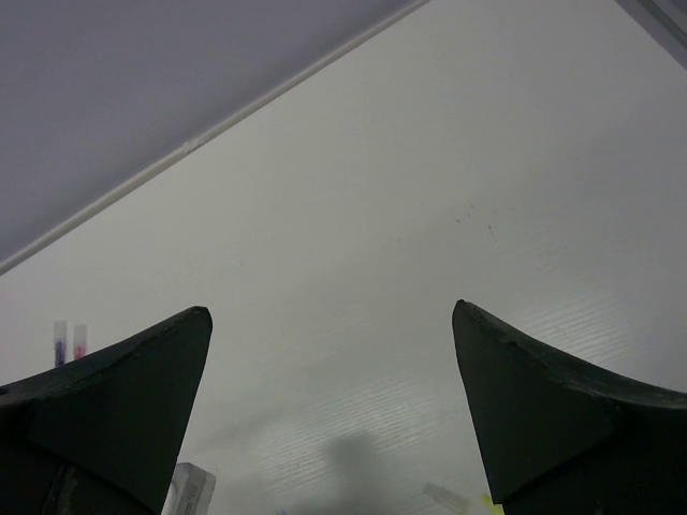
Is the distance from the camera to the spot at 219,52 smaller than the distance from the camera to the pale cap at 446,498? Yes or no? No
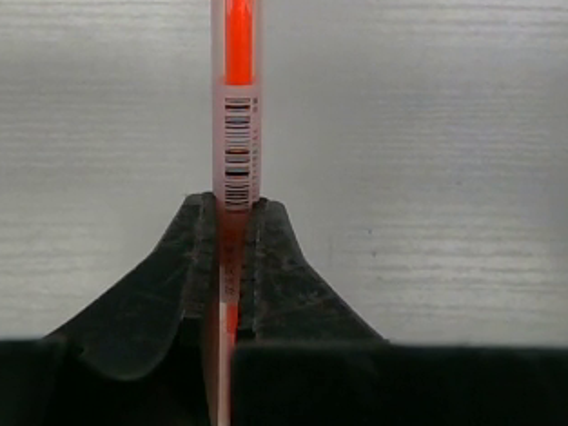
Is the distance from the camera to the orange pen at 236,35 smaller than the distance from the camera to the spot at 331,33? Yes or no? Yes
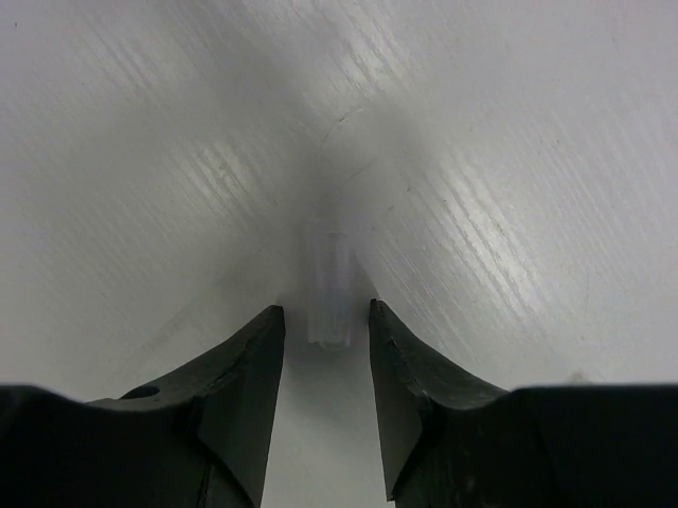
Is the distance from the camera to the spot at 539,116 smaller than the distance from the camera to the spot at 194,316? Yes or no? Yes
